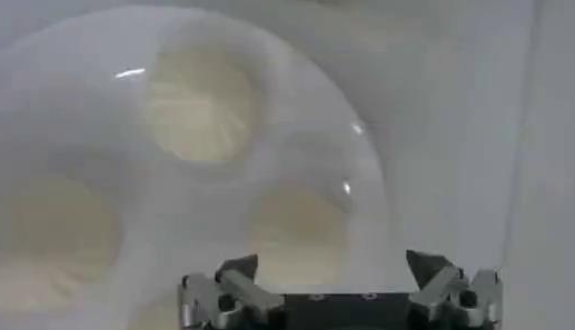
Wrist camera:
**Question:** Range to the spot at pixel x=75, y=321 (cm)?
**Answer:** 24.8 cm

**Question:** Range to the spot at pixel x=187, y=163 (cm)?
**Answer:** 27.4 cm

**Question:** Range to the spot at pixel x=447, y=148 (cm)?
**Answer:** 36.1 cm

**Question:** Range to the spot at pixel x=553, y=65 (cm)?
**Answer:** 40.1 cm

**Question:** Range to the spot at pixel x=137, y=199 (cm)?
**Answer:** 26.3 cm

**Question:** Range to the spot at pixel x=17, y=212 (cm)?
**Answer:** 23.7 cm

